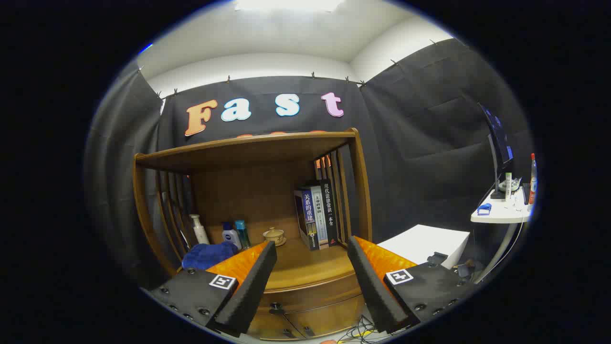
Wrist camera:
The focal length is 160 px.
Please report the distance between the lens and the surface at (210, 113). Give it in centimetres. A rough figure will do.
103
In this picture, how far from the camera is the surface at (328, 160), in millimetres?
535
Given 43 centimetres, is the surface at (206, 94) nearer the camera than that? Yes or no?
No.
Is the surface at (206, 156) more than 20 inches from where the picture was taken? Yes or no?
No.
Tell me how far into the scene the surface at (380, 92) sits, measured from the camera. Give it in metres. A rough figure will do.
1.31
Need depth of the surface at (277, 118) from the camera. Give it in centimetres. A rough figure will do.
124
